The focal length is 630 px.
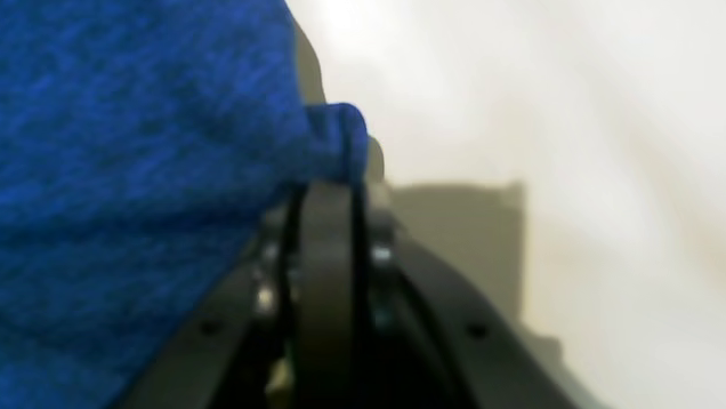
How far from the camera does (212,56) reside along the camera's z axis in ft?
0.401

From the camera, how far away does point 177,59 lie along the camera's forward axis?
124 mm

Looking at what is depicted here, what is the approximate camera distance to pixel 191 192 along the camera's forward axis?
0.127 meters

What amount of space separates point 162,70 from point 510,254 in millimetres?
87

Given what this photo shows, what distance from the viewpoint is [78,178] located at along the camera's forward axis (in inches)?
5.04

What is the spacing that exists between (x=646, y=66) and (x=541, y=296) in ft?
0.181

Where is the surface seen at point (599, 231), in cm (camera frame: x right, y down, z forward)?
(5.5, 0.7, 14.7)

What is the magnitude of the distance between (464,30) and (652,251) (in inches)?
2.62

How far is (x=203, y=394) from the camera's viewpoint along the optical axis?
0.229 ft

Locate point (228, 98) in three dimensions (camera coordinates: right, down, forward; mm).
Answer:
(-26, -20, 122)

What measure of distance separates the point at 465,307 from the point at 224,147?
0.205ft

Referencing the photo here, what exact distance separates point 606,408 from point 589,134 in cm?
6.8

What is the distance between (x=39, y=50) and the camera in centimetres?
12.6

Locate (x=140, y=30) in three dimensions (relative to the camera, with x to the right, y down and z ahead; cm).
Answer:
(-4.3, -3.3, 12.6)

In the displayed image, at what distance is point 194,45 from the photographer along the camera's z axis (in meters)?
0.123

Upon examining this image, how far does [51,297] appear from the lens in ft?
0.437

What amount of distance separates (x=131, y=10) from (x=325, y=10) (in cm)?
4.1

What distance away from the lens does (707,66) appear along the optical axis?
0.464ft
